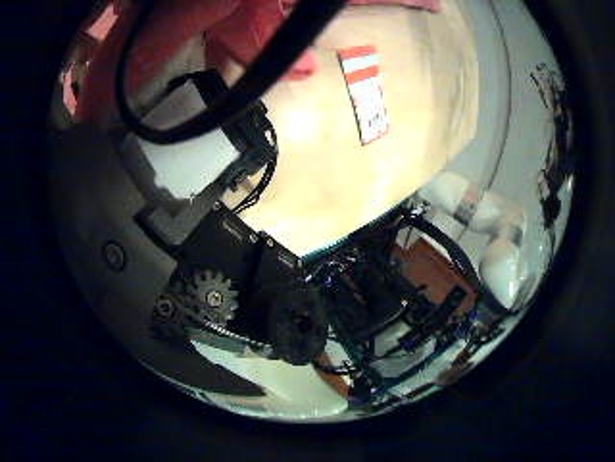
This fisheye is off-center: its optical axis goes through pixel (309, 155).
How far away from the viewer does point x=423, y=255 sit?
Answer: 96.0 centimeters, roughly.
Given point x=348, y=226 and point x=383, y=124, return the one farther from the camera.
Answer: Point x=348, y=226 is the more distant one.
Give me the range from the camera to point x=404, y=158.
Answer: 18.1 centimeters, roughly.
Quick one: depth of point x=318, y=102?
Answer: Roughly 11.1 centimeters from the viewpoint.
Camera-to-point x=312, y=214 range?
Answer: Roughly 15.1 centimeters.
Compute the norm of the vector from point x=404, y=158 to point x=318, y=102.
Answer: It's about 15.1 centimeters.
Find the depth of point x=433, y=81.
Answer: 15.6 centimeters, roughly.
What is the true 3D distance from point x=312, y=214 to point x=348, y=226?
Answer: approx 7.1 centimeters
